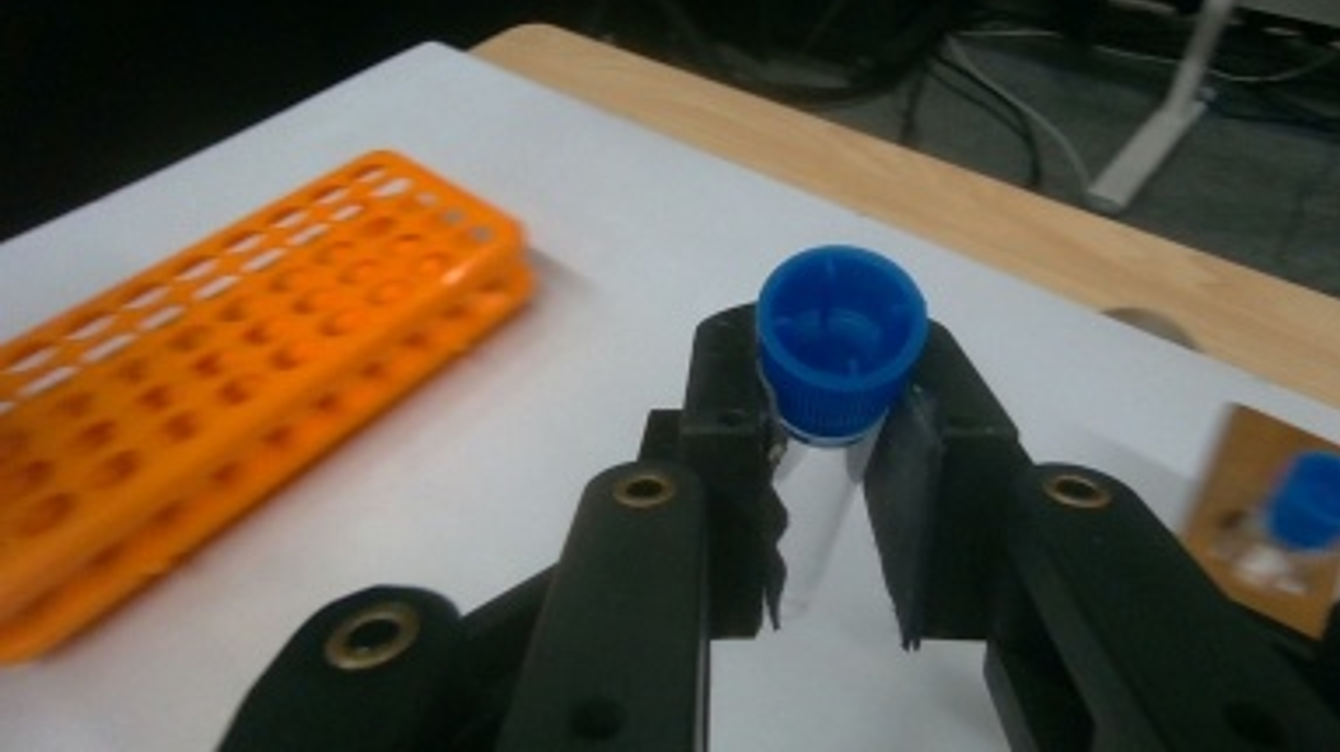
how wide is the blue cap at (x=841, y=306), more than 3 cm?
nope
Depth to the blue cap at (x=841, y=306), please. Report lengths in cm. Roughly is fine. Digits only.
8
